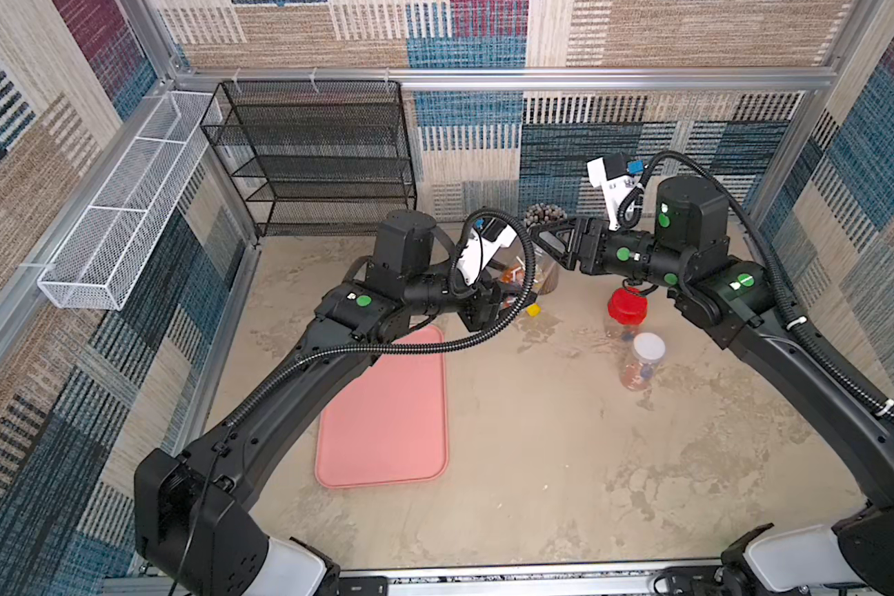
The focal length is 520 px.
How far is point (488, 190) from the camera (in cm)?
119.9
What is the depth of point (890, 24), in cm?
84.5
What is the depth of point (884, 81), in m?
0.856
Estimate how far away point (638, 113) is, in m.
1.063
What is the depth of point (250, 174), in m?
1.147
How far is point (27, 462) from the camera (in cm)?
65.8
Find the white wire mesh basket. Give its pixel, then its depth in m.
(98, 268), 0.713 m
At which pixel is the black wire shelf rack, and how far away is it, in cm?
(301, 155), 111.5 cm
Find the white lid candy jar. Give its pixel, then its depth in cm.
(638, 375), 93.8 cm
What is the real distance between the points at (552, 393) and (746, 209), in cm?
69.0
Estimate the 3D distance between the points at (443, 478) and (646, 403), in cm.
38.6
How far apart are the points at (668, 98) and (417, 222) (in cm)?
68.8
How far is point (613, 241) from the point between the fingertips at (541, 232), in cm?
11.1
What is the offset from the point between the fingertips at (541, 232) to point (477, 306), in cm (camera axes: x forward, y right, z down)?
-5.2, -8.4, 9.4
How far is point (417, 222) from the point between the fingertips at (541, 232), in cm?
18.1
